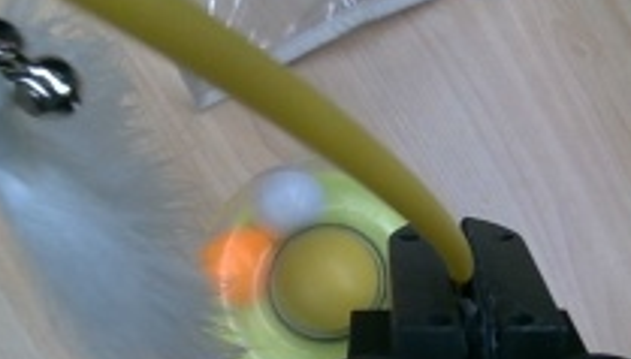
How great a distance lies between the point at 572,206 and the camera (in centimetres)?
37.0

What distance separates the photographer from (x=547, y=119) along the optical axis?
0.376 meters

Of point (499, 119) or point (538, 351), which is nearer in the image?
point (538, 351)

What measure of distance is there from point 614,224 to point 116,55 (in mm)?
293

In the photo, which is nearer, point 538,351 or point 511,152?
point 538,351

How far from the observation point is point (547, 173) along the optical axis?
372 millimetres

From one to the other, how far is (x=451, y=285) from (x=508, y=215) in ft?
0.949

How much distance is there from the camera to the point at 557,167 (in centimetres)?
37.3

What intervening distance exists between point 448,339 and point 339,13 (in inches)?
11.91

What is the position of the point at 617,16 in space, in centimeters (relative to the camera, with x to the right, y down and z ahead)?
(18.5, -10.0, 39.0)

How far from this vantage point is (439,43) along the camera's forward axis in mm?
375

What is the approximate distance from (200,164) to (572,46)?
227mm

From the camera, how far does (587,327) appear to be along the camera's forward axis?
1.186 ft

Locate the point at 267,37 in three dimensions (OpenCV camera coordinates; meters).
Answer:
(-0.024, -0.075, 0.363)

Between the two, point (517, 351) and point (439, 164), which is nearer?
point (517, 351)

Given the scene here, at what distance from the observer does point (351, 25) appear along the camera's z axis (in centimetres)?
35.7

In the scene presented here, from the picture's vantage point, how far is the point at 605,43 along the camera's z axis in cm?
38.6

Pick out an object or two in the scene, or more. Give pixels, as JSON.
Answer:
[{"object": "yellow wand", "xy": [134, 7]}, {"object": "orange ball", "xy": [233, 266]}]
